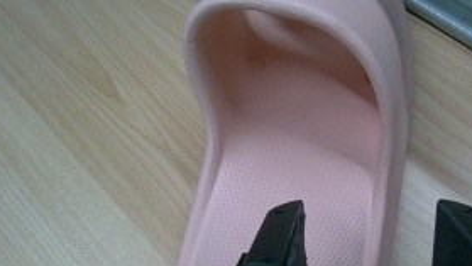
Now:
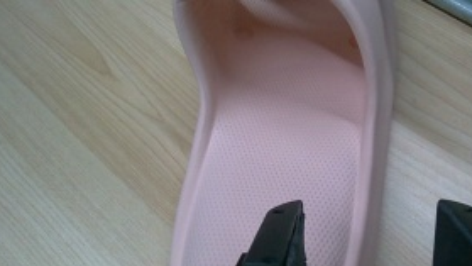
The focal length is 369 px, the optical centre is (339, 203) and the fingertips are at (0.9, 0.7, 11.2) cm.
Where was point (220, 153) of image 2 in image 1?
[227, 193]
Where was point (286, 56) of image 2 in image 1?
[298, 89]
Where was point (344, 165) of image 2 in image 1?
[353, 209]
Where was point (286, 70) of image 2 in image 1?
[298, 104]
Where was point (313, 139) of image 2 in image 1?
[323, 182]
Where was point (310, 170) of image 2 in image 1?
[319, 215]
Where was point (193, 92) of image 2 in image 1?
[203, 123]
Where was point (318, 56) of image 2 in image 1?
[331, 92]
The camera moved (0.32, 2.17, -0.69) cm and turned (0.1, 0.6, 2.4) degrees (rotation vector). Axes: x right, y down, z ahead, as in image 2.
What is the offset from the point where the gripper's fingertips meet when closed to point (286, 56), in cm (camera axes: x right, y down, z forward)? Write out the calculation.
In image 1: (298, 89)
Lens distortion: small
With the camera's turn undone = (298, 89) rotated by (-0.1, -0.6, -2.4) degrees = (289, 91)
Shift in y = 91 - 56 = 35 px
Pixels from centre = 91 - 203 = -112 px
Depth = (focal length * move down - pixels from centre * move ahead) / shift = (369 * 2.17 - (-112) * (-0.69)) / 35 = (800.73 - 77.28) / 35 = 723.45 / 35 = 20.7 cm
Right of the camera = (x - centre x) * depth / focal length = (286 - 339) * 20.7 / 369 = -3.0 cm
Down from the camera = (y - centre y) * depth / focal length = (56 - 203) * 20.7 / 369 = -8.2 cm
Offset = (right, down, depth) - fingertips = (-3.0, -8.2, 20.7) - (0.9, 0.7, 11.2) = (-3.9, -8.9, 9.5) cm
Between the fingers? no
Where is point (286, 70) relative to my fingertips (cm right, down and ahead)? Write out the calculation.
In image 1: (298, 104)
Lens distortion: small
With the camera's turn undone = (298, 104) rotated by (-0.1, -0.6, -2.4) degrees = (290, 106)
Shift in y = 106 - 70 = 36 px
Pixels from centre = 106 - 203 = -97 px
Depth = (focal length * move down - pixels from centre * move ahead) / shift = (369 * 2.17 - (-97) * (-0.69)) / 36 = (800.73 - 66.93) / 36 = 733.8 / 36 = 20.4 cm
Right of the camera = (x - centre x) * depth / focal length = (286 - 339) * 20.4 / 369 = -2.9 cm
Down from the camera = (y - centre y) * depth / focal length = (70 - 203) * 20.4 / 369 = -7.4 cm
Offset = (right, down, depth) - fingertips = (-2.9, -7.4, 20.4) - (0.9, 0.7, 11.2) = (-3.8, -8.1, 9.2) cm
Between the fingers? no
